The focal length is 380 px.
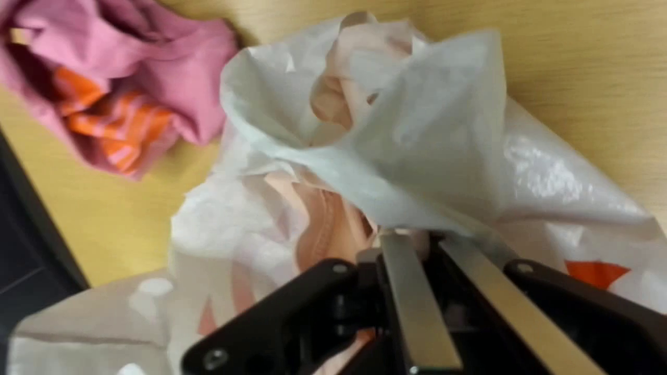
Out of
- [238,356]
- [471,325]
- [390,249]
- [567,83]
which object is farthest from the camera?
[567,83]

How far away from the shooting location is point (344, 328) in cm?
12.0

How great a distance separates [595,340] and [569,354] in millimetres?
37

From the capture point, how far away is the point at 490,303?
96 millimetres

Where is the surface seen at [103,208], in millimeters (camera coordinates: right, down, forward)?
(-289, 23, 476)

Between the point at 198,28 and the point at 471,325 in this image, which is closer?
the point at 471,325

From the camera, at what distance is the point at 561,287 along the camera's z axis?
0.111 metres

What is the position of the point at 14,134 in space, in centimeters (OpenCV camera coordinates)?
(-40.6, -7.0, 48.4)

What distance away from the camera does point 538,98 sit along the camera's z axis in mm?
223

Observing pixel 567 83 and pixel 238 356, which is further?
pixel 567 83

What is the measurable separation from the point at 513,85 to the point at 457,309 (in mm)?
159

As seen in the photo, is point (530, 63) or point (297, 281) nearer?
point (297, 281)

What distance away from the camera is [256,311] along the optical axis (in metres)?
0.097

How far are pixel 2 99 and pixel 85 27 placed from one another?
281mm

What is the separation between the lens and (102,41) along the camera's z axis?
0.273 meters

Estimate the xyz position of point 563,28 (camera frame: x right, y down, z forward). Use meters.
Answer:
(0.121, -0.085, 0.203)

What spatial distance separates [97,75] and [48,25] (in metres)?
0.045

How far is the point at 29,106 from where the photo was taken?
305 mm

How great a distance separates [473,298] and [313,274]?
46mm

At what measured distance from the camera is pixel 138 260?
1.632 feet

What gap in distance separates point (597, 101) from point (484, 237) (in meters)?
0.140

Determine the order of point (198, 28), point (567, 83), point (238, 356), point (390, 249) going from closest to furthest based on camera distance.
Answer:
point (238, 356) < point (390, 249) < point (567, 83) < point (198, 28)

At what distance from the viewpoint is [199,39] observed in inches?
11.65
